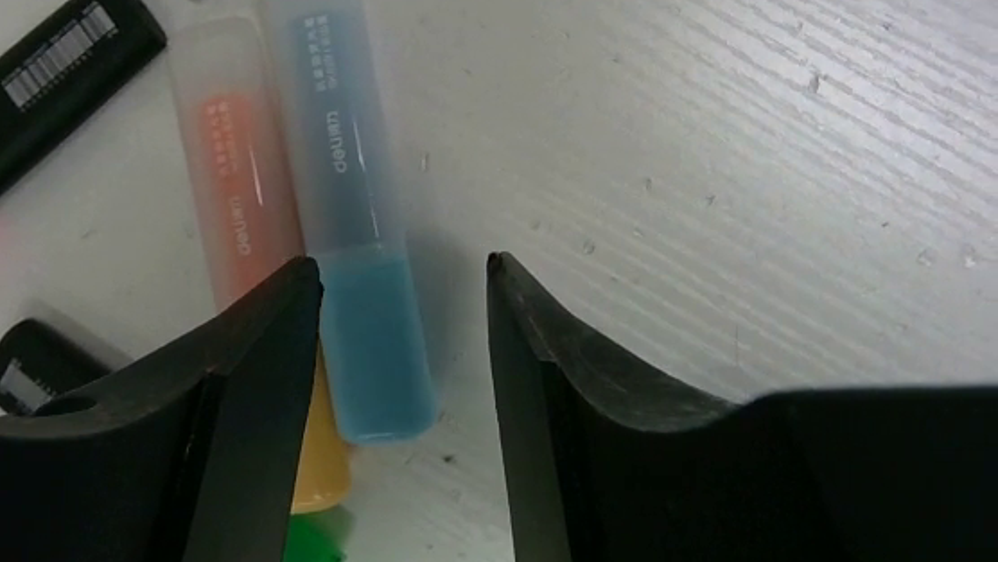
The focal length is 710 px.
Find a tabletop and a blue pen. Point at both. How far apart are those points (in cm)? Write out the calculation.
Tabletop: at (747, 13), depth ≈ 15.4 cm
Blue pen: at (341, 191), depth ≈ 16.2 cm
Offset in the image plane ≈ 9.8 cm
Depth offset = 16.2 − 15.4 = 0.8 cm
Distance = √(offset in the image plane² + depth offset²) = √(9.8² + 0.8²) = 9.8 cm
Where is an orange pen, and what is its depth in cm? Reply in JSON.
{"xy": [230, 175], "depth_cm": 16.7}
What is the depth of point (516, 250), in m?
0.165
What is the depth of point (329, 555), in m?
0.169
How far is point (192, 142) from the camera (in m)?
0.171
